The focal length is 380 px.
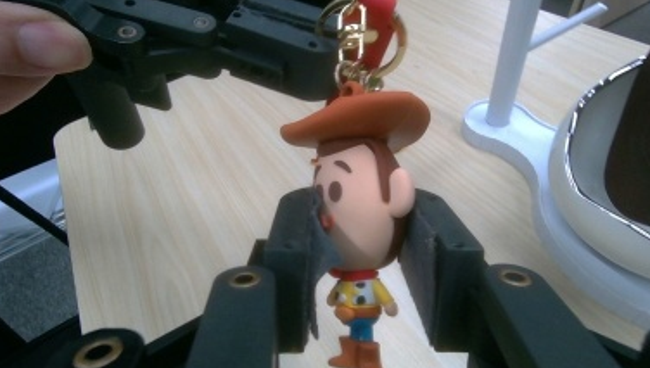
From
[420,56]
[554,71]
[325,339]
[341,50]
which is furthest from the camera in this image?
[420,56]

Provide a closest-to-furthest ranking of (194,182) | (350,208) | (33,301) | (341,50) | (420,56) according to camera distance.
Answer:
(350,208) → (341,50) → (194,182) → (420,56) → (33,301)

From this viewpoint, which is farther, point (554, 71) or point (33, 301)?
point (33, 301)

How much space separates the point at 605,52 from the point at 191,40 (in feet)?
1.50

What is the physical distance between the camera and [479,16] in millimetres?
499

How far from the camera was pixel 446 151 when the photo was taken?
33.7 cm

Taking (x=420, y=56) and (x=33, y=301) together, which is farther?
(x=33, y=301)

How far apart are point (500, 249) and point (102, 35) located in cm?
26.1

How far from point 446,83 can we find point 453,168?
0.13m

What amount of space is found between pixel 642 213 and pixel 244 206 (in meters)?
0.27

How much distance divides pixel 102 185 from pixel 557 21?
1.809 feet

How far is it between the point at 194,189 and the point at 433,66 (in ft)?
0.96

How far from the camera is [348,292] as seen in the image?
0.09m

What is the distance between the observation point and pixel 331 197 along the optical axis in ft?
0.28

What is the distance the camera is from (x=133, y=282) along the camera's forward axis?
0.932 feet

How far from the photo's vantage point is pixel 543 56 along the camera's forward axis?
420mm

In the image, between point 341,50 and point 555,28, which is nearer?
point 341,50

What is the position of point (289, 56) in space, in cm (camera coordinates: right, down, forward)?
(-1.2, -4.3, 12.7)

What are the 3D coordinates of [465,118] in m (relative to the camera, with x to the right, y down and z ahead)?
(0.128, -0.060, 0.344)

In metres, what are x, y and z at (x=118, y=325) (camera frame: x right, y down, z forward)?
(-0.146, 0.100, 0.261)

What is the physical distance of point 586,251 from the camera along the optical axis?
9.47 inches

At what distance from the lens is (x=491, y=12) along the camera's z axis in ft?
1.65

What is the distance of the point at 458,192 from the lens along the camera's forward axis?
11.97 inches
